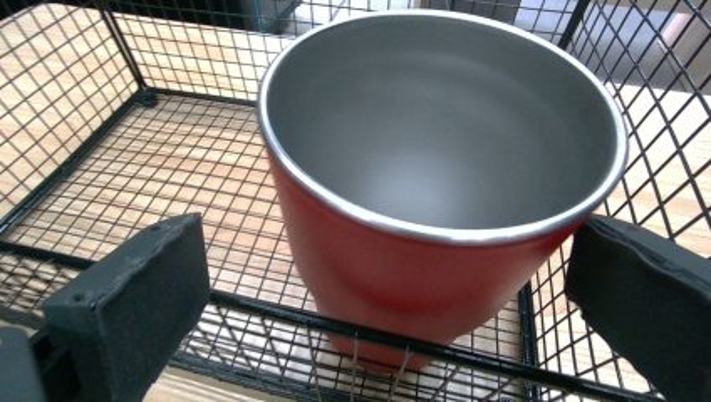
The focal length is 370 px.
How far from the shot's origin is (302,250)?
94 millimetres

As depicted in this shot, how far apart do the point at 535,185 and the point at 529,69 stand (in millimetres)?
36

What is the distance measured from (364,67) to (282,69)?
39 millimetres

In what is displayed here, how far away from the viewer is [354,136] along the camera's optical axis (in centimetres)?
13.6

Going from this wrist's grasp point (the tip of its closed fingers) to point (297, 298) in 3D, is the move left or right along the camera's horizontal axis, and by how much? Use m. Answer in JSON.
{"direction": "left", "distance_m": 0.041}

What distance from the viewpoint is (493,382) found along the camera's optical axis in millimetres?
176

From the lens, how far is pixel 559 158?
0.105m

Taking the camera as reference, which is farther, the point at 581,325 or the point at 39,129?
the point at 39,129

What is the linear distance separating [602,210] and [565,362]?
11.6 centimetres

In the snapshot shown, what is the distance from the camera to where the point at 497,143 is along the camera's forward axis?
13.0cm

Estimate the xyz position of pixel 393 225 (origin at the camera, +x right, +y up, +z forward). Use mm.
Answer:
(7, -4, 64)

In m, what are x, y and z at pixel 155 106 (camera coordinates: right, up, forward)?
(-0.174, 0.082, 0.315)

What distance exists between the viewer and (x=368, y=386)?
17.4 centimetres

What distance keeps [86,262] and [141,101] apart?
260 mm

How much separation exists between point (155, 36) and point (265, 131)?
16.33 inches

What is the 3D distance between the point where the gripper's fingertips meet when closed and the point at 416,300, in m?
0.034

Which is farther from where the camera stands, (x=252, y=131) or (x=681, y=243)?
(x=252, y=131)

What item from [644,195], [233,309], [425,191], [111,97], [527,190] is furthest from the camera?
[111,97]

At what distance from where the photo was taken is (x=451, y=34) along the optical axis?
11.8 centimetres

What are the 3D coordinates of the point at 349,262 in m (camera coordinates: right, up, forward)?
(-0.001, -0.013, 0.079)

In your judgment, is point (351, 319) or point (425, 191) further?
point (425, 191)

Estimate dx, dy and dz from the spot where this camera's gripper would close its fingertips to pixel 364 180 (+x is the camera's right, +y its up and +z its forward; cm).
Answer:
(-0.5, 1.5, 3.4)

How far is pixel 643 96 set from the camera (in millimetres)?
338

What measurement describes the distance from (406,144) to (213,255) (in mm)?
141

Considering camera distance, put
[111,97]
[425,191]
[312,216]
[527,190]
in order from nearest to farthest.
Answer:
[312,216] → [527,190] → [425,191] → [111,97]

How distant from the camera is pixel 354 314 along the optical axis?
102 millimetres

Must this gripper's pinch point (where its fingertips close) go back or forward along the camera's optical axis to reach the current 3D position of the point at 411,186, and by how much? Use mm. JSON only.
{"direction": "forward", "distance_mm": 39}
